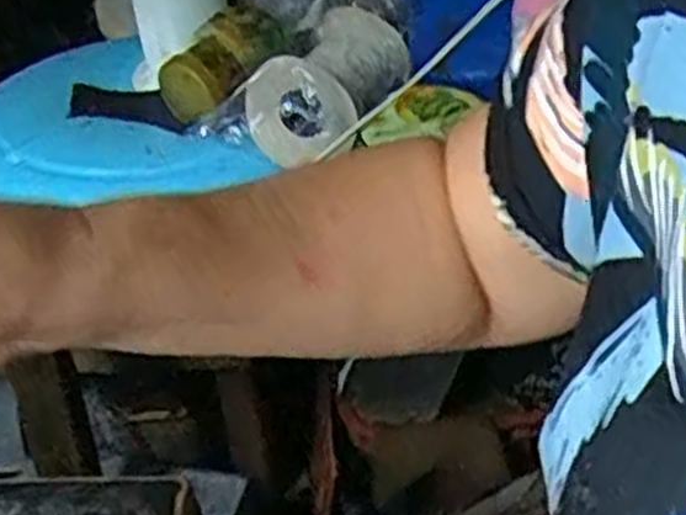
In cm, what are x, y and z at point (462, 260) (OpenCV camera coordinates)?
(4.7, 0.1, 38.6)

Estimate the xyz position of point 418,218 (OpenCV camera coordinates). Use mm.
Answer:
(29, -15, 382)

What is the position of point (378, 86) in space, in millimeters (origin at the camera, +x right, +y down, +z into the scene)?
(27, -127, 724)

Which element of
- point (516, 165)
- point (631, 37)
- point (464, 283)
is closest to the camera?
point (631, 37)

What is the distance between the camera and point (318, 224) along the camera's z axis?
1.190 feet

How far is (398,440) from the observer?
3.363 feet

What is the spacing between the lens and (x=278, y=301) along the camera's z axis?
1.144ft

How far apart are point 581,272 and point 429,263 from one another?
0.06m

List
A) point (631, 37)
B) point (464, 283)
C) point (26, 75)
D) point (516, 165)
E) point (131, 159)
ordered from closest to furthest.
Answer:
point (631, 37) → point (516, 165) → point (464, 283) → point (131, 159) → point (26, 75)

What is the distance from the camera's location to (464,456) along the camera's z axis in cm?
102.3

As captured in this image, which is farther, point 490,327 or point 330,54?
point 330,54

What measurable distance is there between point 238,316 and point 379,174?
86mm

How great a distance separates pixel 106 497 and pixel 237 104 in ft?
1.18

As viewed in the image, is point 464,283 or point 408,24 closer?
point 464,283

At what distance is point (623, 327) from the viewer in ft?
0.88

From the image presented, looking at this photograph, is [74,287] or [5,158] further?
[5,158]

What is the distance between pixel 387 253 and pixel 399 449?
2.232 ft

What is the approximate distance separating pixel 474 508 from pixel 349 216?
671mm

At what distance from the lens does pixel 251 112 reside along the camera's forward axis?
0.70m

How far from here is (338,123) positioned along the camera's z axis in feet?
2.21

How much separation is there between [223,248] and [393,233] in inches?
2.91

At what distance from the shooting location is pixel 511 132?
34.4cm

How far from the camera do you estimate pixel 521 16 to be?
2.013 feet
